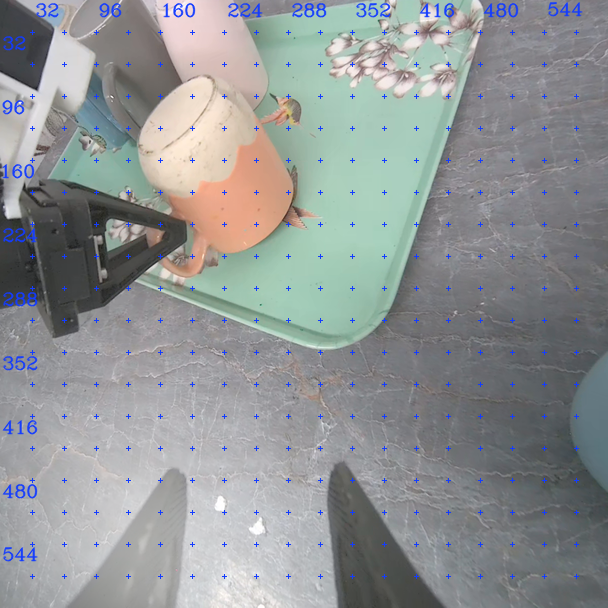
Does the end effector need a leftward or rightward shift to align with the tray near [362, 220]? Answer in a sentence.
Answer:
The side of the gripper that the tray near [362, 220] is on is the right.
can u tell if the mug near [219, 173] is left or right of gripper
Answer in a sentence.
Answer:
The mug near [219, 173] lies to the gripper's left.
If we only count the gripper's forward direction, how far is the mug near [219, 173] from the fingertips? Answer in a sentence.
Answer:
To be level with the mug near [219, 173], the gripper must still advance 6.8 inches.
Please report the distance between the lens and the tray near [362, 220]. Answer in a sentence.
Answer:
Measured from the camera, the tray near [362, 220] is 10.2 inches away.
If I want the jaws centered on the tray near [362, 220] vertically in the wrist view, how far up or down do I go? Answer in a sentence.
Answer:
To line the gripper up with the tray near [362, 220] in its own frame, it must move 0.6 inches up.
